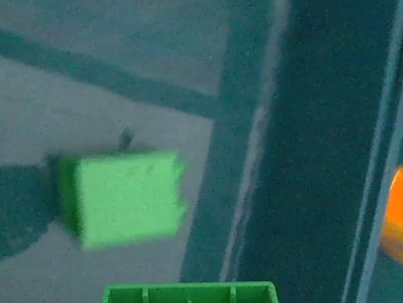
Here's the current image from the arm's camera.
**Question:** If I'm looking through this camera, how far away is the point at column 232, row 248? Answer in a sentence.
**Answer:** The distance between the lens and the point at column 232, row 248 is 0.231 m.

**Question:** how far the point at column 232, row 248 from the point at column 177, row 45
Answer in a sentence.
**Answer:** A string stretched from the point at column 232, row 248 to the point at column 177, row 45 would measure 0.100 m.

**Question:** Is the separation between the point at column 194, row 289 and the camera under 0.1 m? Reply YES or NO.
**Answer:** YES

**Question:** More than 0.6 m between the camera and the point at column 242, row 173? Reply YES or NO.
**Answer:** NO

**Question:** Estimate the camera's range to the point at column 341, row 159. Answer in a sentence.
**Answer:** Looking through the camera, the point at column 341, row 159 is about 0.198 m away.

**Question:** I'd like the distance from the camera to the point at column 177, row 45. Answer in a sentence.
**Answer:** From the lens, the point at column 177, row 45 is about 0.213 m away.

